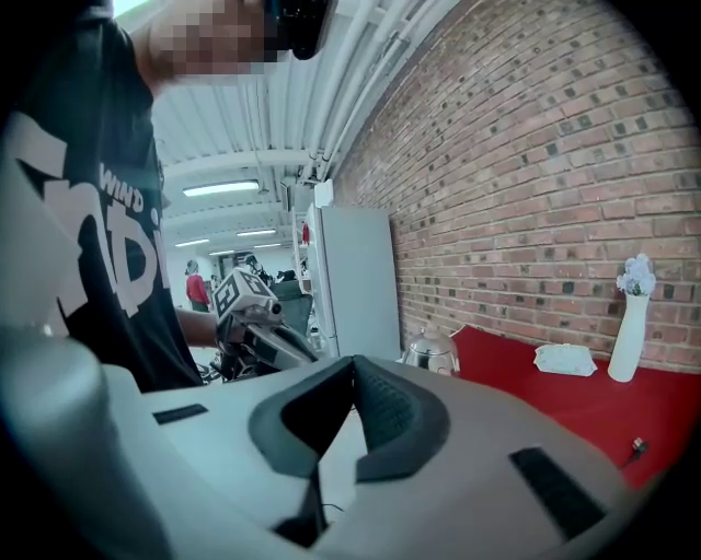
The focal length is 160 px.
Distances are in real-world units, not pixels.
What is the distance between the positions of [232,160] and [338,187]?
152.9 centimetres

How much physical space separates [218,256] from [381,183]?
4584mm

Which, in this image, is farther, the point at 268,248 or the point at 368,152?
the point at 268,248

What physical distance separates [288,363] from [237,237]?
15.859ft

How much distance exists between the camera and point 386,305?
46.53 inches

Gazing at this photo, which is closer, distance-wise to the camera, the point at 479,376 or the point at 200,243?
the point at 479,376

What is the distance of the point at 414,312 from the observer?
113.6cm

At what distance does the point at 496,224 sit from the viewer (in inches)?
21.44

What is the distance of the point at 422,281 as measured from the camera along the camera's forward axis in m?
1.034

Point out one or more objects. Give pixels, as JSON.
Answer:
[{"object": "kettle", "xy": [431, 352]}, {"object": "white vase", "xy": [627, 319]}, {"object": "folded paper", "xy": [565, 359]}]

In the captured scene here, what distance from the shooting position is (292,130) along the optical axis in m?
1.550

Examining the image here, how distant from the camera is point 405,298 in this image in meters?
1.215

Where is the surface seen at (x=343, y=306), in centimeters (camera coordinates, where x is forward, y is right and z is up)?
(105.6, -5.6, -19.1)

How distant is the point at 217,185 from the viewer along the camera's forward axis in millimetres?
1661

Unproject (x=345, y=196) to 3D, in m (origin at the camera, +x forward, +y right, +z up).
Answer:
(2.074, -0.086, 1.086)

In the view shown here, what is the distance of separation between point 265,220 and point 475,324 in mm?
4751

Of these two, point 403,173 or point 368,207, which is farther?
point 368,207

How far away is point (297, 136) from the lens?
1628mm
